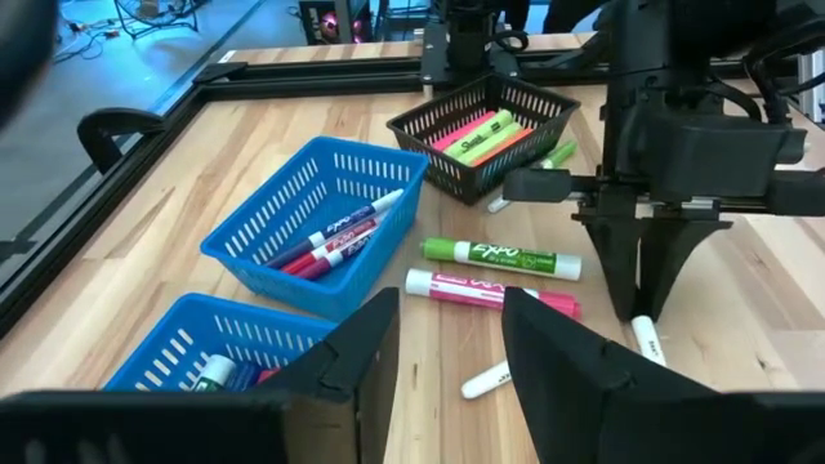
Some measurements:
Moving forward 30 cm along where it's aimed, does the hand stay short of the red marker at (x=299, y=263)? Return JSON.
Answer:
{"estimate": false}
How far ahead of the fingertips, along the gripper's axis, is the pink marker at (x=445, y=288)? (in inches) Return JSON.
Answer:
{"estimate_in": 6.7}
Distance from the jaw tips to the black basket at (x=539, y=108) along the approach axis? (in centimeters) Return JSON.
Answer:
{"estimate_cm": 35.1}
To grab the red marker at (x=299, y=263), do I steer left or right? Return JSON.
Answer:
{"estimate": "left"}
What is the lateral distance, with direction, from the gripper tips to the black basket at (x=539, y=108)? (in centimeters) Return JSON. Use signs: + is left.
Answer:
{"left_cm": -11.6}
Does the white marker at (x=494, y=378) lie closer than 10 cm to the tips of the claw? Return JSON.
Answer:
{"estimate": false}
